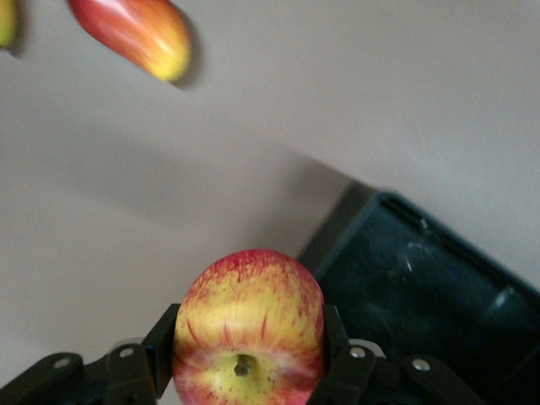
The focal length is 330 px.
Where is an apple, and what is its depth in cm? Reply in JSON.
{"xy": [250, 328], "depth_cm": 11.9}
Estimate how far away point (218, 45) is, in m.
0.31
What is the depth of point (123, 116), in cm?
33.2
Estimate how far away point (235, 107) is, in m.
0.33
